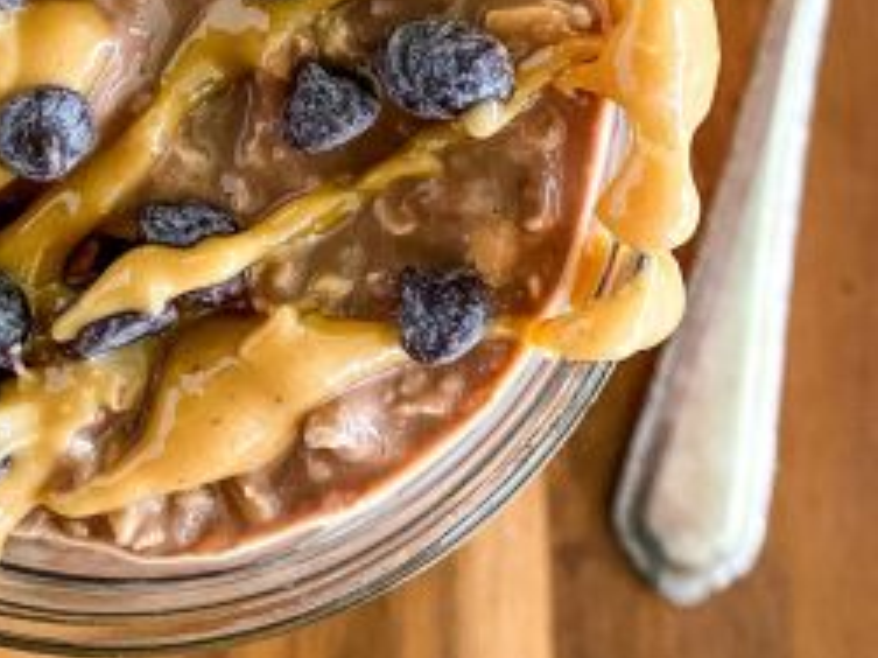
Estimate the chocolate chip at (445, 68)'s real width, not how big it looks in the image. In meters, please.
0.011 m wide.

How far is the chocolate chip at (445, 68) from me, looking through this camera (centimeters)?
I'd estimate 30.1 cm.

